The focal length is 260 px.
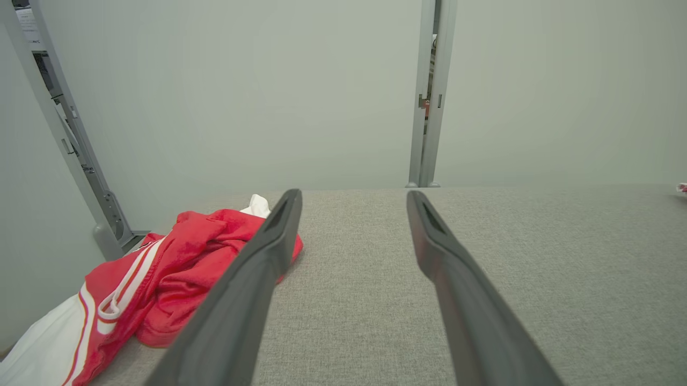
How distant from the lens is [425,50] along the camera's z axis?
0.649m

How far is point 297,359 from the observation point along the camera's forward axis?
215 millimetres

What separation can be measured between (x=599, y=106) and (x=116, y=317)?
1.074 m

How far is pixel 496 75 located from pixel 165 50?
0.851 meters

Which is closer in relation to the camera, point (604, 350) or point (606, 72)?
point (604, 350)

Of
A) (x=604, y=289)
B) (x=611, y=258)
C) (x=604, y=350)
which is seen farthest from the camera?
(x=611, y=258)

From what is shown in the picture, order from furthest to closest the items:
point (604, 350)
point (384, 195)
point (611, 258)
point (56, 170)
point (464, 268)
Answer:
point (56, 170) → point (384, 195) → point (611, 258) → point (604, 350) → point (464, 268)

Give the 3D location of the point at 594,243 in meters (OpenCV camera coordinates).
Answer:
(0.318, 0.073, 0.321)

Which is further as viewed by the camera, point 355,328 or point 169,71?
point 169,71

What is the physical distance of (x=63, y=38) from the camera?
2.059 feet

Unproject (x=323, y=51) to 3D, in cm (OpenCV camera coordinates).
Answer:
(-5.0, -33.6, 65.0)

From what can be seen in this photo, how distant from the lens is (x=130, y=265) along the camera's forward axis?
0.286m

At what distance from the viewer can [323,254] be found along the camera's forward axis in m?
0.322

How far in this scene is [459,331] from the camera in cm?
6.1

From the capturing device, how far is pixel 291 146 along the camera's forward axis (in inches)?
29.92

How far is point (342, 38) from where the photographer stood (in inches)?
25.09

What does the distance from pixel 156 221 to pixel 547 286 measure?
104.9 cm

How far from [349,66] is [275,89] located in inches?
8.01

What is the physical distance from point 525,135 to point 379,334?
0.755 metres

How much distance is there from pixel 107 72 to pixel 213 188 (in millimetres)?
414

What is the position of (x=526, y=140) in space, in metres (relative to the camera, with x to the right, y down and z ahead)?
(0.526, -0.132, 0.745)

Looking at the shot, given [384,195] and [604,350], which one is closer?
[604,350]

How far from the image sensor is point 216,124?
0.733 m
